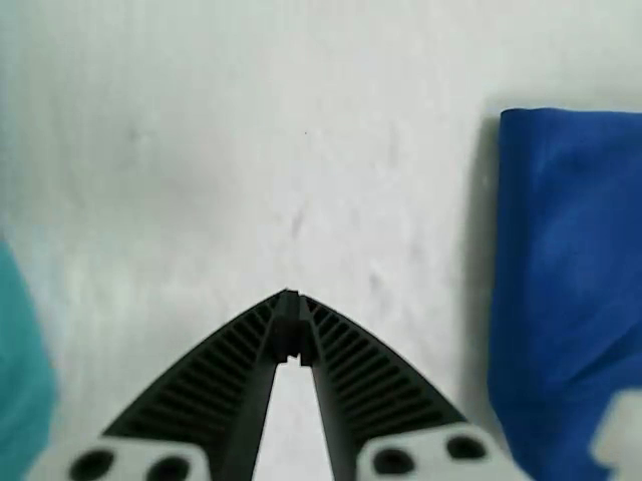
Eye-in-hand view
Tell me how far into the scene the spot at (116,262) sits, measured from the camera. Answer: 0.173 metres
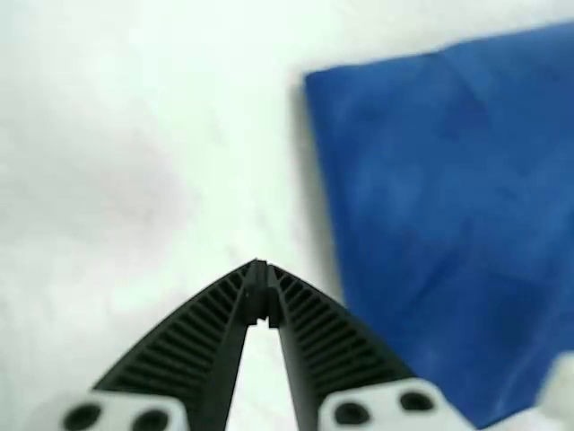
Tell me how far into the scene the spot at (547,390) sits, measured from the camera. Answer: 0.181 metres
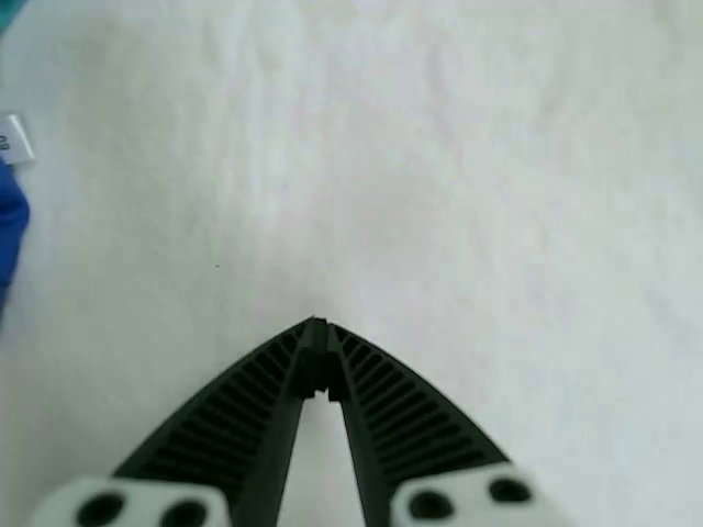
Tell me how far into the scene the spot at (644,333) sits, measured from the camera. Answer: 0.126 metres
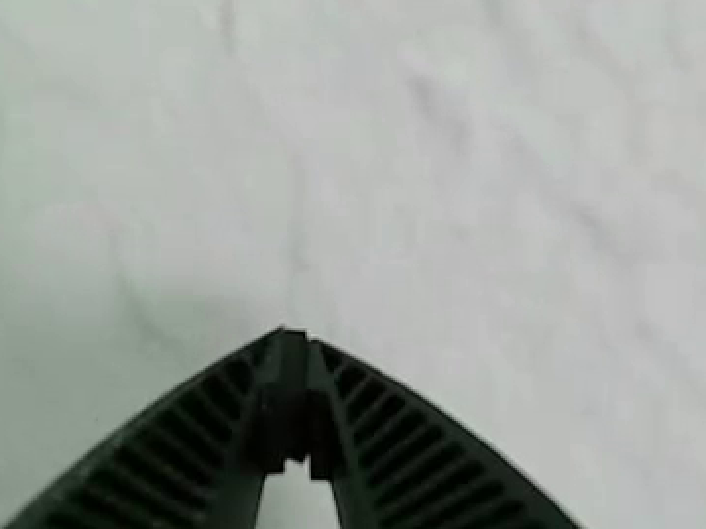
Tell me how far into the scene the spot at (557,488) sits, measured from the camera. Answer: 0.143 metres
